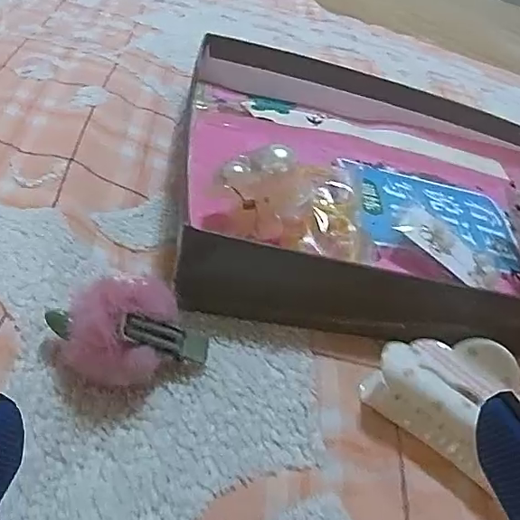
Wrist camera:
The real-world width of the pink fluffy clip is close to 4.2 cm.
